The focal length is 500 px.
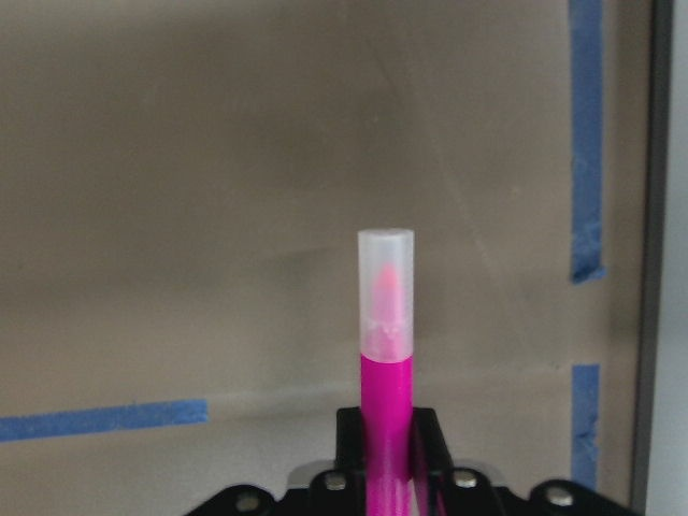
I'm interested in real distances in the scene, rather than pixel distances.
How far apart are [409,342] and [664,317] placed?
0.305 feet

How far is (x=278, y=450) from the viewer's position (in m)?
0.187

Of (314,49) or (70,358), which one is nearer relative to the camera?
(314,49)

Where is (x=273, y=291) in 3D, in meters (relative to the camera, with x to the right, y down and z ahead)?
(-0.025, 0.011, 0.171)

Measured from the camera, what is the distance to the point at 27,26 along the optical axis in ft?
0.491

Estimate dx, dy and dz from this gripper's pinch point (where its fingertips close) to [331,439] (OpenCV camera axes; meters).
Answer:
(-0.018, 0.009, 0.026)

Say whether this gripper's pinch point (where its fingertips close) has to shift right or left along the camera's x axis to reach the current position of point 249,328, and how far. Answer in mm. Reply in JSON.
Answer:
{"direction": "left", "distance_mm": 46}

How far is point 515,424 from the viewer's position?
0.609 feet

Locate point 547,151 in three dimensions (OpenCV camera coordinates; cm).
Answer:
(6.5, -3.5, 16.1)

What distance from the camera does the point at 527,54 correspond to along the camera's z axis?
0.154m

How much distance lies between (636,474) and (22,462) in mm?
232

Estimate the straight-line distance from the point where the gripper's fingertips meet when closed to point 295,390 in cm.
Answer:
3.9

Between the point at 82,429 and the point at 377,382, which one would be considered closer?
the point at 377,382

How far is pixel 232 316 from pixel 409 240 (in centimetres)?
7.0

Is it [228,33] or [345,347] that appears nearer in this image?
[228,33]

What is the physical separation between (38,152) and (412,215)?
0.400 feet

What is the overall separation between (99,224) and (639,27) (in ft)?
0.596

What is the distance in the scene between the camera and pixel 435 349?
178 mm

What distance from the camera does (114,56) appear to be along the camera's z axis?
15.2cm

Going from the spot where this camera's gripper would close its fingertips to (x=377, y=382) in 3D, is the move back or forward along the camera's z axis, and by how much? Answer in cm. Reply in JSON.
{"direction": "back", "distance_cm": 1.9}

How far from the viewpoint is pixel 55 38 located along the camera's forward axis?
151 mm

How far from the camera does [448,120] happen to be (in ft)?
0.519

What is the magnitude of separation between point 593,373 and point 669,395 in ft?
0.085

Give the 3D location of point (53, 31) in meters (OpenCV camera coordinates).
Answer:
(-0.089, -0.069, 0.150)

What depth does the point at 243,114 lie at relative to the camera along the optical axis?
0.157 metres
